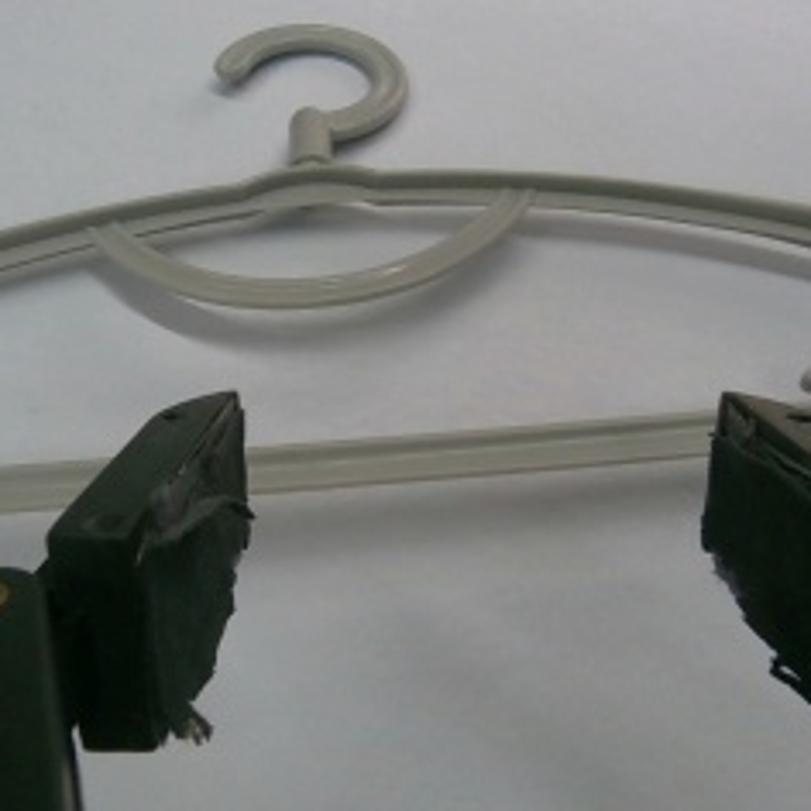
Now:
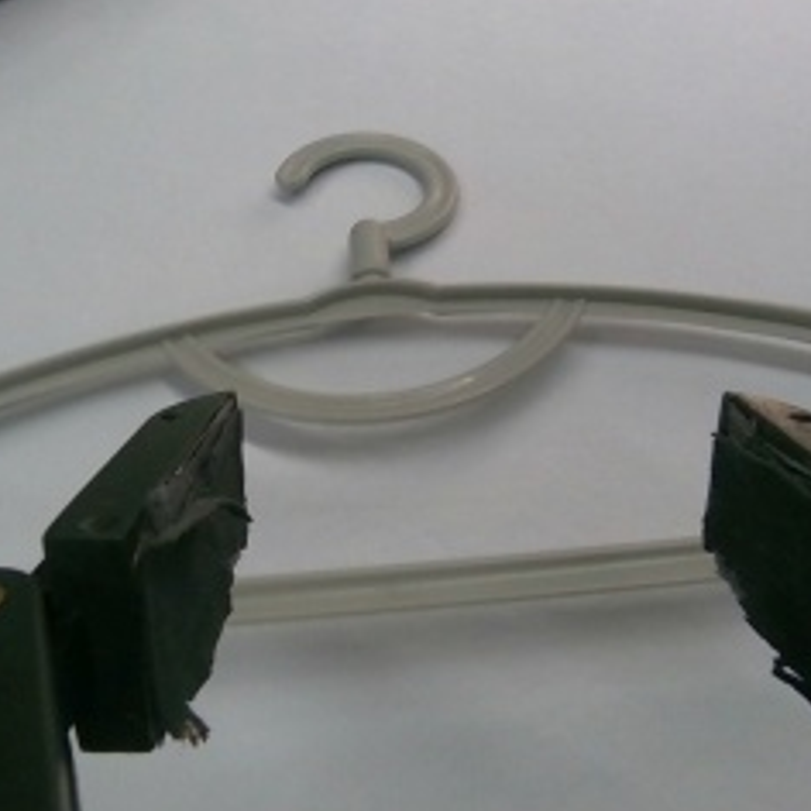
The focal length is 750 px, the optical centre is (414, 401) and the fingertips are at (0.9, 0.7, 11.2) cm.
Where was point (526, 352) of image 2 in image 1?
[465, 241]
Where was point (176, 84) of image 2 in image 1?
out of view
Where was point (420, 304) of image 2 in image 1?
[362, 192]
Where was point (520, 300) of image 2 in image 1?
[466, 189]
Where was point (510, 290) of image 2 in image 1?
[456, 178]
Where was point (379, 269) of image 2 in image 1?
[320, 156]
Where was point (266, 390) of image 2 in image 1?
[199, 277]
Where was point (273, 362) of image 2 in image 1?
[206, 252]
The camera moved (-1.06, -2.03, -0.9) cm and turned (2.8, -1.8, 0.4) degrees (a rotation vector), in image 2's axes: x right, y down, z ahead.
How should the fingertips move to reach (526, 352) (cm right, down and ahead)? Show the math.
In image 1: (465, 241)
Lens distortion: small
With the camera's turn undone = (465, 241) rotated by (-2.8, 1.8, -0.4) degrees = (487, 278)
Parallax in y = 278 - 352 = -74 px
Pixels from centre = 278 - 401 = -123 px
Depth = (focal length × move down - pixels from centre × move ahead) / parallax = (750 × (-2.03) - (-123) × (-0.9)) / (-74) = (-1522.5 - 110.7) / (-74) = -1633.2 / (-74) = 22.1 cm
Right of the camera = (x - centre x) × depth / focal length = (526 - 414) × 22.1 / 750 = 3.3 cm
Down from the camera = (y - centre y) × depth / focal length = (352 - 401) × 22.1 / 750 = -1.4 cm
Offset = (right, down, depth) - fingertips = (3.3, -1.4, 22.1) - (0.9, 0.7, 11.2) = (2.4, -2.1, 10.9) cm
Between the fingers? no
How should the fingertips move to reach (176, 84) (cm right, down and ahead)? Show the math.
In image 1: out of view, so can't triangulate
Depth ≈ 30.8 cm
Right of the camera = (x - centre x) × depth / focal length = (176 - 414) × 30.8 / 750 = -9.8 cm
Down from the camera = (y - centre y) × depth / focal length = (84 - 401) × 30.8 / 750 = -13.0 cm
Offset = (right, down, depth) - fingertips = (-9.8, -13.0, 30.8) - (0.9, 0.7, 11.2) = (-10.7, -13.7, 19.6) cm
Between the fingers? no
